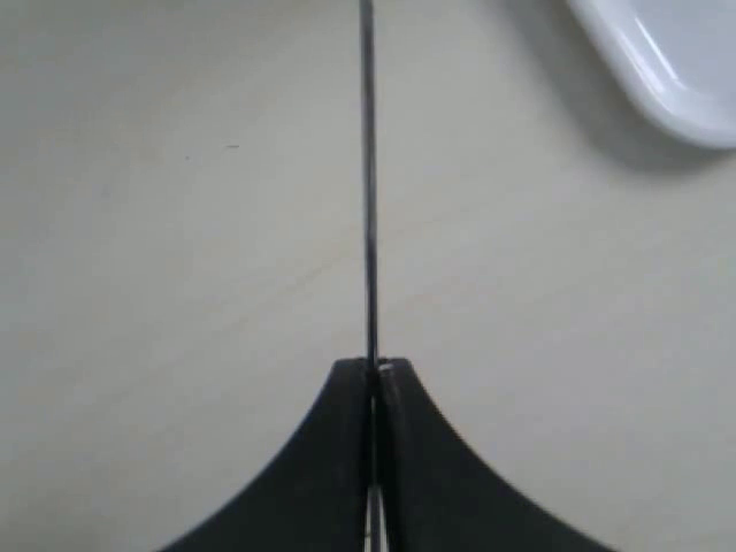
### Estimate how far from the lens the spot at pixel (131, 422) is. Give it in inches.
Roughly 8.0 inches

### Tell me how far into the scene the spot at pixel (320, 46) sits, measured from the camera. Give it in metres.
Roughly 0.199 metres

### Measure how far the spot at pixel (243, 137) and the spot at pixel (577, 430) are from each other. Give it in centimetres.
Roughly 14.9 centimetres

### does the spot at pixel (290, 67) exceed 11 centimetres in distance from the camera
Yes

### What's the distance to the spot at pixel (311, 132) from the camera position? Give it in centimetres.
Roughly 19.8 centimetres

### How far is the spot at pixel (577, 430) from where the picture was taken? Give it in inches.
Roughly 7.1 inches

